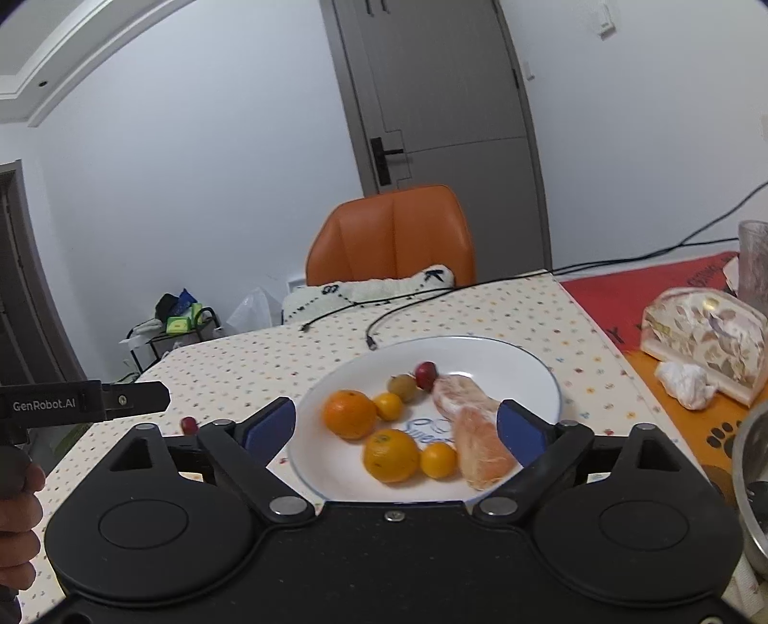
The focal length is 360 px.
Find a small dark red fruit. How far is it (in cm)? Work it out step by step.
Position in the image: (425, 373)
Opposite edges: (419, 388), (430, 361)
Span in the image = √((430 - 419)² + (388 - 361)²) = 29 px
Physical span ≈ 2.5 cm
Distance from the camera = focal length · physical span / span in the image = 360 · 2.5 / 29 = 31.0 cm
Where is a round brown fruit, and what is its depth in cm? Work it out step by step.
Position in the image: (403, 386)
Opposite edges: (390, 377), (416, 394)
Span in the image = √((416 - 390)² + (394 - 377)²) = 31 px
Physical span ≈ 2.7 cm
Distance from the camera = focal length · physical span / span in the image = 360 · 2.7 / 31 = 31.4 cm
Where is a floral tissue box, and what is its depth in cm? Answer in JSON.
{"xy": [691, 330], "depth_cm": 23.0}
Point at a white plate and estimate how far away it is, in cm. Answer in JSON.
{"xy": [326, 462], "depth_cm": 24.7}
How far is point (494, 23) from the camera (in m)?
1.26
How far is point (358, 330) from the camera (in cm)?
50.4
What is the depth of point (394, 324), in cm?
49.6
